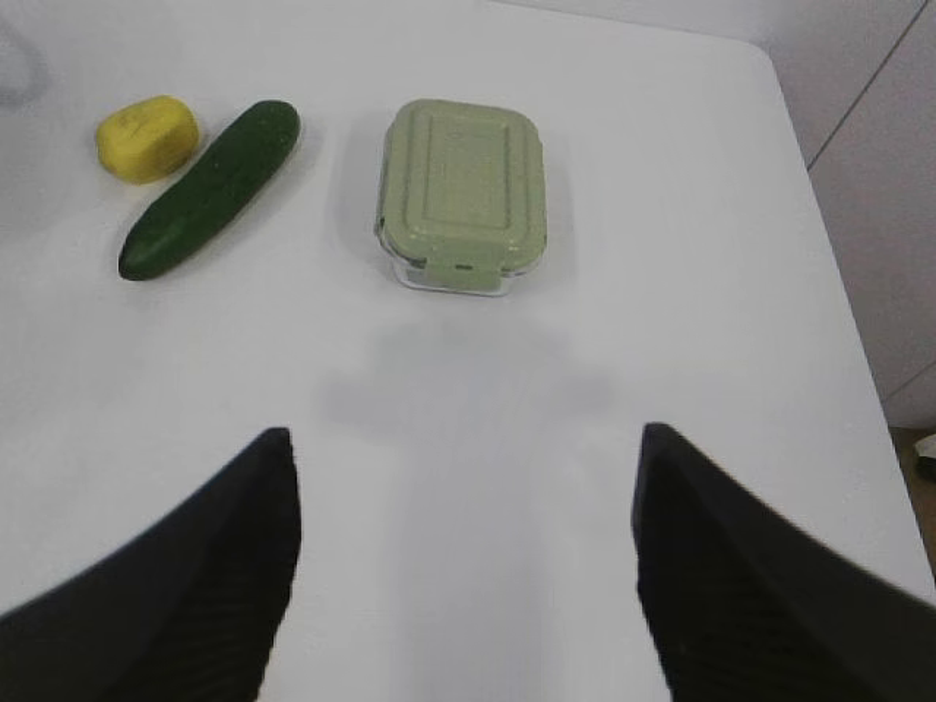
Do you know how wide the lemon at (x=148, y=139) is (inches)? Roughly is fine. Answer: roughly 3in
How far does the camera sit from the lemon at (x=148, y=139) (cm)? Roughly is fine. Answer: Depth: 47cm.
